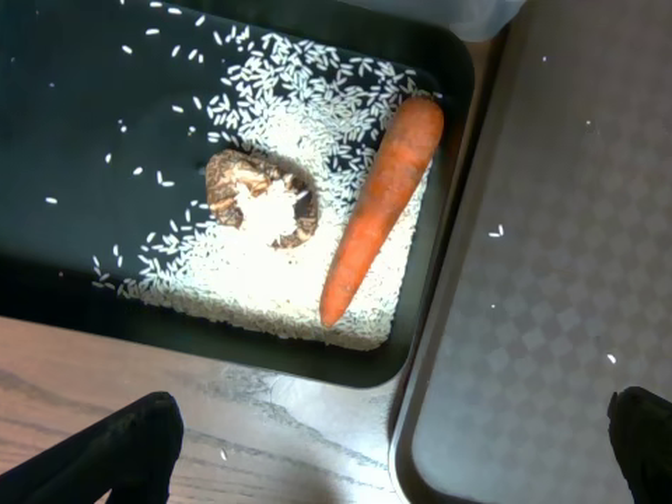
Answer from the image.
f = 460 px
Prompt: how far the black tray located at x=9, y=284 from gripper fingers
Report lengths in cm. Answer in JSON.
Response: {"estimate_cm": 26.7}

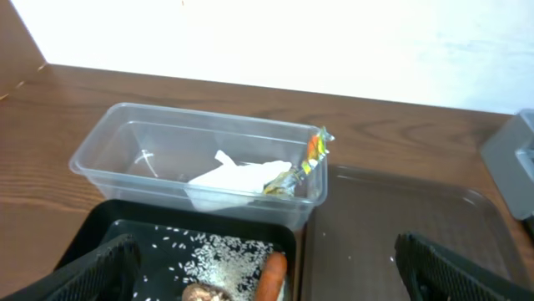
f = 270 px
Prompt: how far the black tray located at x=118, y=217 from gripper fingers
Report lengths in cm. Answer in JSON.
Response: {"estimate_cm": 36.0}

